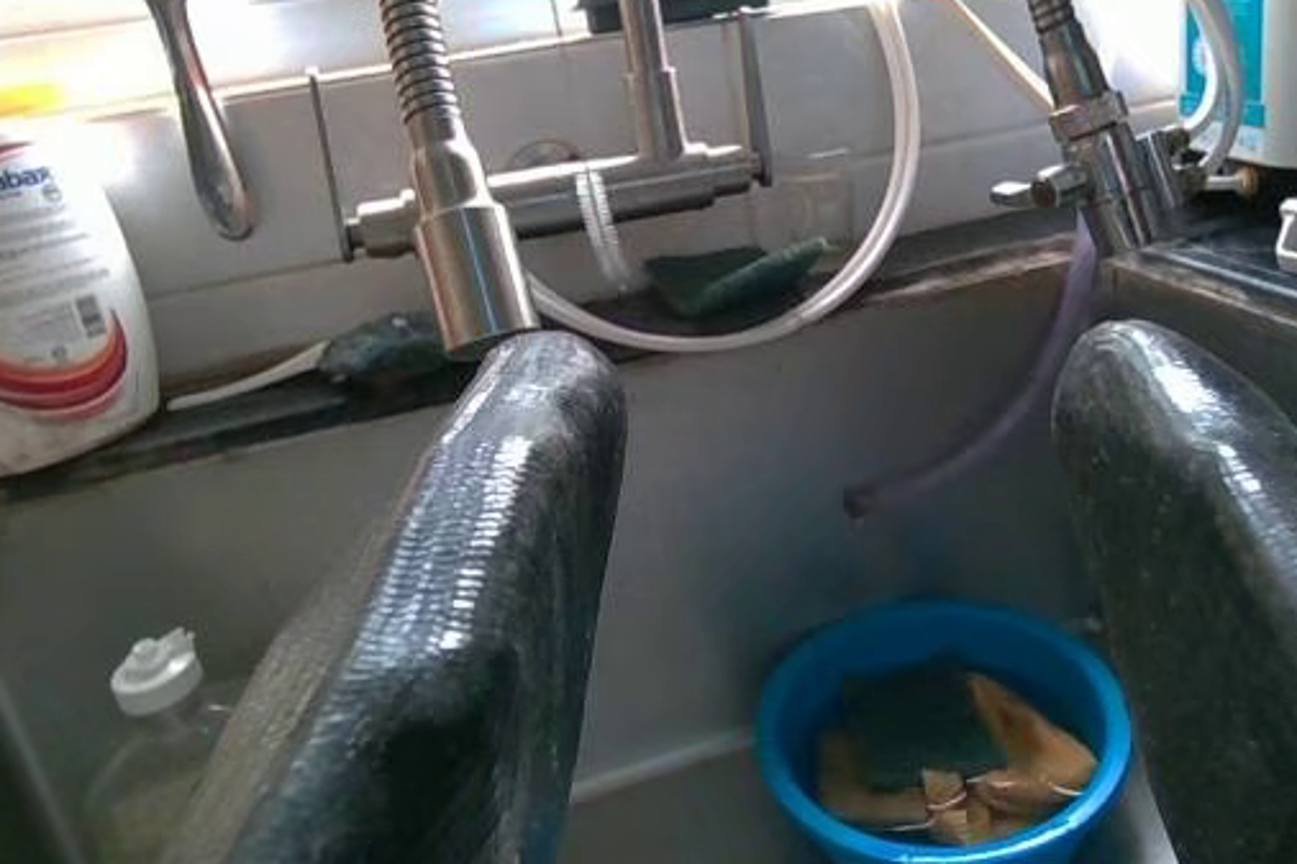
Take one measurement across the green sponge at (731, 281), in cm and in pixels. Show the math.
Real size ~ 7.1 cm
Edge pixels: (658, 291), (808, 272)
Apparent size = sqrt((808 - 658)**2 + (291 - 272)**2) = 151 px
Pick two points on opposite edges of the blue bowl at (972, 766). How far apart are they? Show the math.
Real size ~ 15.4 cm
Edge pixels: (813, 637), (1076, 850)
Apparent size = sqrt((1076 - 813)**2 + (850 - 637)**2) = 338 px
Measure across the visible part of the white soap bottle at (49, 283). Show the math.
Real size ~ 13.4 cm
Edge pixels: (49, 124), (49, 462)
Apparent size = 462 - 124 = 338 px
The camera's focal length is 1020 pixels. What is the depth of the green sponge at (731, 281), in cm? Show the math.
Depth = focal length * real size / apparent size = 1020 * 7.1 / 151 = 48.0 cm
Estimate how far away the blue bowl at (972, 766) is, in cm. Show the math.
Depth = focal length * real size / apparent size = 1020 * 15.4 / 338 = 46.5 cm
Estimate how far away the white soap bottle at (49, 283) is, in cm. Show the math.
Depth = focal length * real size / apparent size = 1020 * 13.4 / 338 = 40.4 cm
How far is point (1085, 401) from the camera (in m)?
0.10
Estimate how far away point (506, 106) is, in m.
0.47
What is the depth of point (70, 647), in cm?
40.3
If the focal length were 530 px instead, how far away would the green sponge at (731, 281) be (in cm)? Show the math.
Depth = focal length * real size / apparent size = 530 * 7.1 / 151 = 24.9 cm
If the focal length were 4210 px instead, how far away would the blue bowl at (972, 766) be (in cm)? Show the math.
Depth = focal length * real size / apparent size = 4210 * 15.4 / 338 = 191.8 cm
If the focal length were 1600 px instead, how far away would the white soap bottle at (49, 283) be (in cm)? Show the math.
Depth = focal length * real size / apparent size = 1600 * 13.4 / 338 = 63.4 cm
